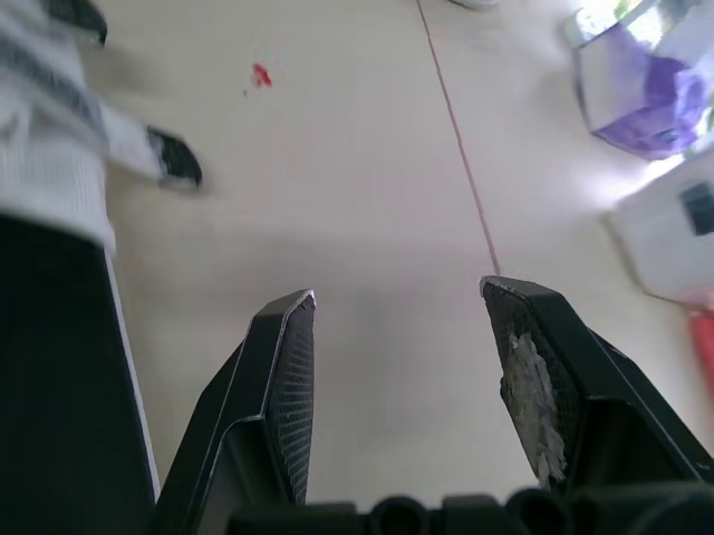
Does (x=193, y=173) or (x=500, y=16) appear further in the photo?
(x=500, y=16)

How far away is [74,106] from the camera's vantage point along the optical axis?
0.127 meters

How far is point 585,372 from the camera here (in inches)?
2.50

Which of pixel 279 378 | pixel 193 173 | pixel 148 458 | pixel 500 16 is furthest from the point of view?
pixel 500 16

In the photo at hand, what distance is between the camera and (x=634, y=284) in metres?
0.302

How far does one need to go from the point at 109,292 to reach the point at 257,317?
0.216 ft

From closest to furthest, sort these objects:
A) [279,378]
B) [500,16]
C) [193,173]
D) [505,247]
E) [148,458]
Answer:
[279,378]
[148,458]
[193,173]
[505,247]
[500,16]

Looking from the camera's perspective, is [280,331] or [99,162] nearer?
[280,331]

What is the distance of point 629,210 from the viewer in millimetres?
300

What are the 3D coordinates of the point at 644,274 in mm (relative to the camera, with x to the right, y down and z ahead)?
(193, 4, 293)

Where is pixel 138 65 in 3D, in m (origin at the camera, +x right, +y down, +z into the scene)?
(-0.082, -0.075, 0.158)

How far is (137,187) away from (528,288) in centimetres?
12.4

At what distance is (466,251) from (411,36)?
13.8cm

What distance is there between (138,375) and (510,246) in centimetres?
19.6

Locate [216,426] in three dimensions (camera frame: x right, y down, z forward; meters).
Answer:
(-0.020, 0.022, 0.061)

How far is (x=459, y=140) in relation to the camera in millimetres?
248

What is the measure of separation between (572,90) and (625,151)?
7.0cm

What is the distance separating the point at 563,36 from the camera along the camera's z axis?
0.394 meters

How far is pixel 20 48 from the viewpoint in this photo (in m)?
0.121

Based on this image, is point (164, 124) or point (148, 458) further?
point (164, 124)

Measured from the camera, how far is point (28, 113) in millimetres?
119

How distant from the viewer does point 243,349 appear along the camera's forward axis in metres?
0.072

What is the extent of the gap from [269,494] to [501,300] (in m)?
0.056
